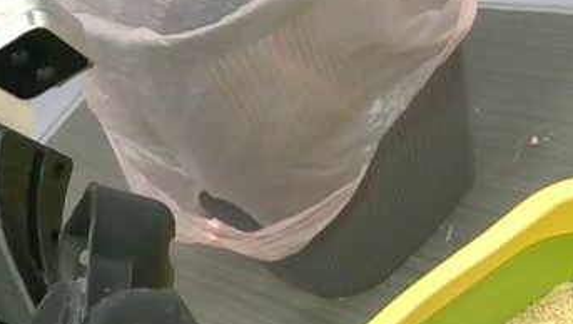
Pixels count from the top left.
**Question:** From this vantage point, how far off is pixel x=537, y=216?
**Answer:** about 42.3 cm

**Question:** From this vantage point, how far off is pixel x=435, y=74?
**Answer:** about 52.0 cm

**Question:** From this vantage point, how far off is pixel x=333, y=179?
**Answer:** about 48.6 cm

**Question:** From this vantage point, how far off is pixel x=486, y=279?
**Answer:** about 46.3 cm

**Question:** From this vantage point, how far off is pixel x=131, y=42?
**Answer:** about 39.9 cm

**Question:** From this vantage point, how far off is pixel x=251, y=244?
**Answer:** about 51.1 cm

